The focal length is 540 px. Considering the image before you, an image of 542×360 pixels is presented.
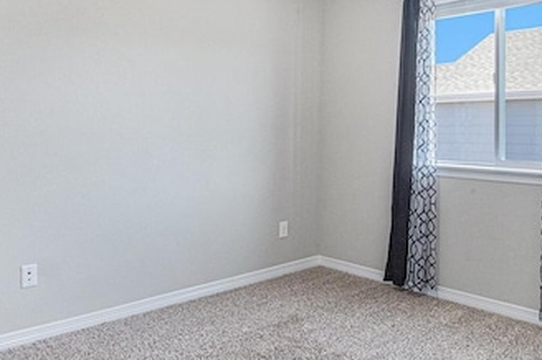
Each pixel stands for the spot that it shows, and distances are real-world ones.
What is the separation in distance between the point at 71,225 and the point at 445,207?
228cm

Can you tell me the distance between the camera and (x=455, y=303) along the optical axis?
3.48m

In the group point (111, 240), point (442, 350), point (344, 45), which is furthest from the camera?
point (344, 45)

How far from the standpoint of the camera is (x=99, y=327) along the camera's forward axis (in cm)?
325

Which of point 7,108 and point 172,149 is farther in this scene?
point 172,149

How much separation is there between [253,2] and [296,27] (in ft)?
1.46

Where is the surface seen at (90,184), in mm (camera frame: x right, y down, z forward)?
(-1025, 10, 3218)

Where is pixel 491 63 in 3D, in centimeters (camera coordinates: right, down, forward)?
(140, -74, 324)

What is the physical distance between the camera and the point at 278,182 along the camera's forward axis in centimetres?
416

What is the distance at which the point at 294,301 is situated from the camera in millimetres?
3588

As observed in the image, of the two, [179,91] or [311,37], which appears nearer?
[179,91]

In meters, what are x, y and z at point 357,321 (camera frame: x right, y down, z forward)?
(0.52, 0.82, 3.21)

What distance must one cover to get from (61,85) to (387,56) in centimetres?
217

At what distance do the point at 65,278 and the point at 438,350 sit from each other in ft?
6.76

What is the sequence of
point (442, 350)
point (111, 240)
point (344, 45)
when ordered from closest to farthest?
1. point (442, 350)
2. point (111, 240)
3. point (344, 45)

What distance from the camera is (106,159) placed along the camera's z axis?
326 cm

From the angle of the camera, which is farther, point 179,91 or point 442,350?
point 179,91

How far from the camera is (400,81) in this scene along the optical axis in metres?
3.61

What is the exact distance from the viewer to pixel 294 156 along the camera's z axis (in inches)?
167

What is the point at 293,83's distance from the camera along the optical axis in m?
4.17

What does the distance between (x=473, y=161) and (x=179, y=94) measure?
196 cm

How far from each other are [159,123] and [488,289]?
7.57 ft

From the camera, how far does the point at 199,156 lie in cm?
368
